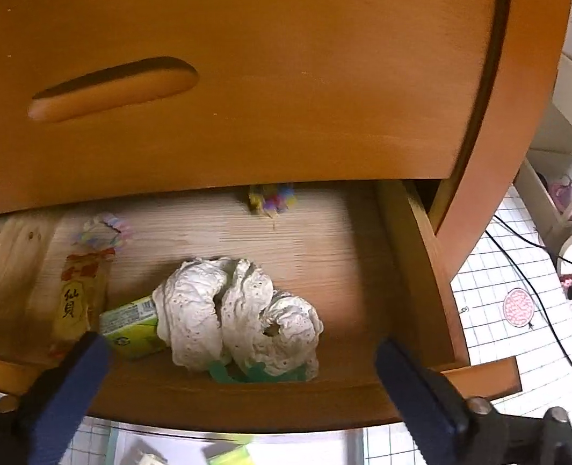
depth from camera for point (473, 266)
I need it in cm. Digits only.
47.4
Out of the green box at (132, 330) and point (516, 129), which is closer in? Answer 'skip' if you can't see it.
point (516, 129)
If I'm looking through this camera, how far away is point (50, 252) (cm)? Digits only.
29.0
